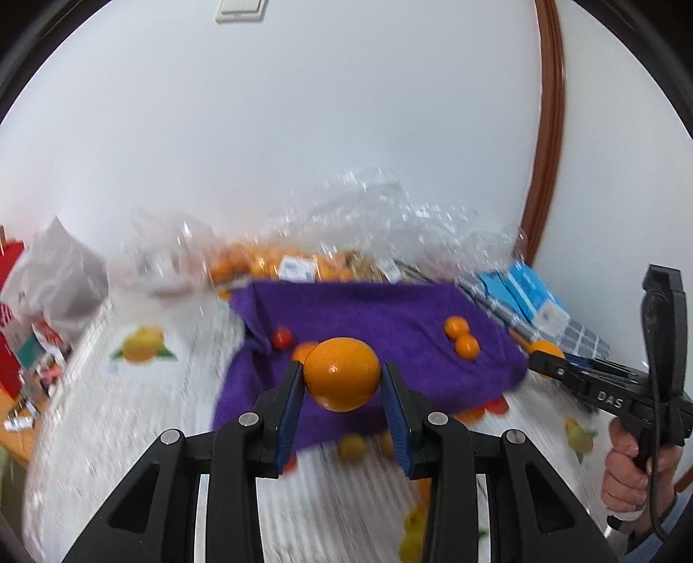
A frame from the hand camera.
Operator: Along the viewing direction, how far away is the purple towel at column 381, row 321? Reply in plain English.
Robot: Along the camera's viewing axis, the purple towel at column 381, row 321 is 36.4 cm out.
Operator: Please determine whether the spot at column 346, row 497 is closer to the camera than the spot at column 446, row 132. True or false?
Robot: true
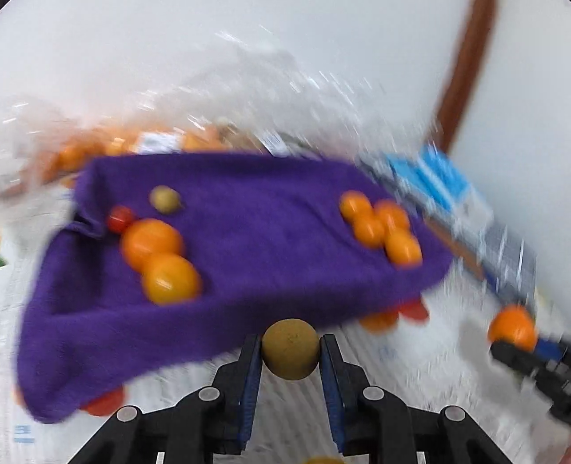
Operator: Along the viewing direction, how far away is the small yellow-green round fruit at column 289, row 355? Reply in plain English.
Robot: Along the camera's viewing axis, the small yellow-green round fruit at column 289, row 355 is 10.1 cm out.
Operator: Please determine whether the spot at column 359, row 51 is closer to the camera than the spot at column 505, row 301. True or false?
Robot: false
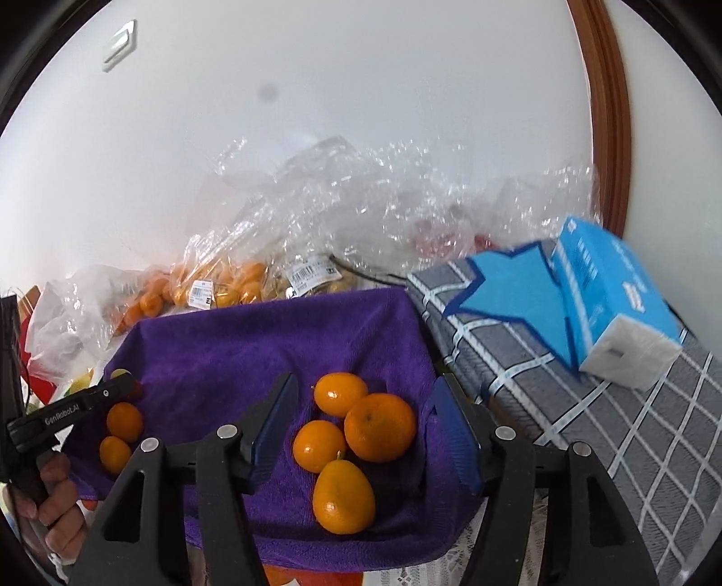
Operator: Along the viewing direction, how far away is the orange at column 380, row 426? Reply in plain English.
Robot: Along the camera's viewing axis, the orange at column 380, row 426 is 13.8 cm out.
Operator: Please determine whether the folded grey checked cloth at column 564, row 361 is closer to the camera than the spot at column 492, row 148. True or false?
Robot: true
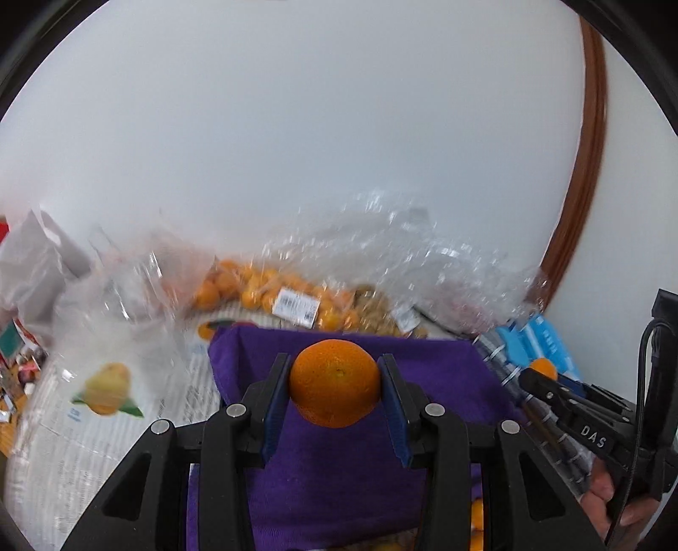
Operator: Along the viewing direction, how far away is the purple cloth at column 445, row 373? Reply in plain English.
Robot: Along the camera's viewing axis, the purple cloth at column 445, row 373 is 31.6 cm out.
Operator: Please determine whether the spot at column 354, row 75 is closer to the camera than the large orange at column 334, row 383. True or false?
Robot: false
